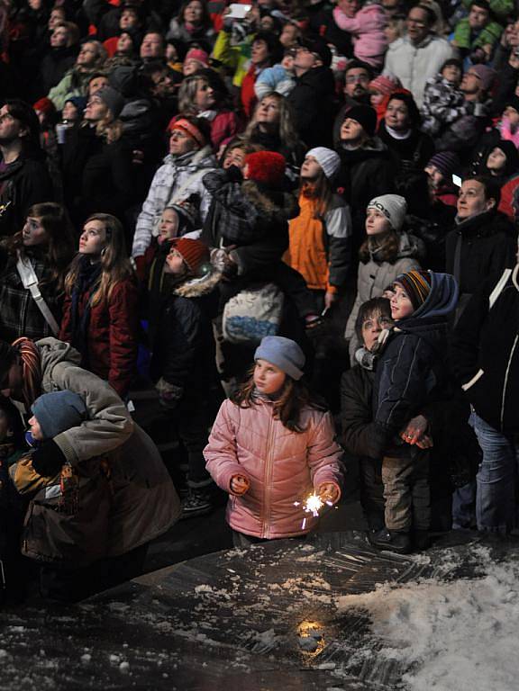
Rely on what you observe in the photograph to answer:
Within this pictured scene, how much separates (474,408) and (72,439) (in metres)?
2.85

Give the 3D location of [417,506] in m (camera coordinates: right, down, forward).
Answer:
(0.84, 0.85, 10.36)

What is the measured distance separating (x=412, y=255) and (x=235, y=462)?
13.5 feet

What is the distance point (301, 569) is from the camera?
30.3 ft

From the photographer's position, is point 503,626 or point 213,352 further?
point 213,352

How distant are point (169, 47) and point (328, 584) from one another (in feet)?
47.6

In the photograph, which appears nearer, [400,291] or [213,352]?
[400,291]

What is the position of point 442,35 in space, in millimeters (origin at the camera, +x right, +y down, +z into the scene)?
(1947, -3295, 20823)

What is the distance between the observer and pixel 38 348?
391 inches

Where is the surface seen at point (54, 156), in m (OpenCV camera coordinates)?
(-1.95, -1.80, 18.63)

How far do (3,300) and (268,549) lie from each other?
151 inches

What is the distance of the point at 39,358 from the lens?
9786 millimetres

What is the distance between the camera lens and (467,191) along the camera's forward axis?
13.6 m

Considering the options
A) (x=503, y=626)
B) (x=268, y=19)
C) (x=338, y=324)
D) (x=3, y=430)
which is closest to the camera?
(x=503, y=626)

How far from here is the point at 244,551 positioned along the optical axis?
9589mm

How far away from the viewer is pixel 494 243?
13.3 meters

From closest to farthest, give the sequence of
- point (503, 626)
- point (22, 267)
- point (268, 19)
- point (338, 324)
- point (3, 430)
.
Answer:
point (503, 626) → point (3, 430) → point (22, 267) → point (338, 324) → point (268, 19)

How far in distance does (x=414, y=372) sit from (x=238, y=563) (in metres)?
1.64

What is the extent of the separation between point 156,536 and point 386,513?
4.46 feet

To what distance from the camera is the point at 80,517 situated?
904cm

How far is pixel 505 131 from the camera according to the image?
55.0 feet

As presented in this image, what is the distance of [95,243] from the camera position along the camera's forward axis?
12.6 m

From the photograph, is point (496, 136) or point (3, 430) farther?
point (496, 136)
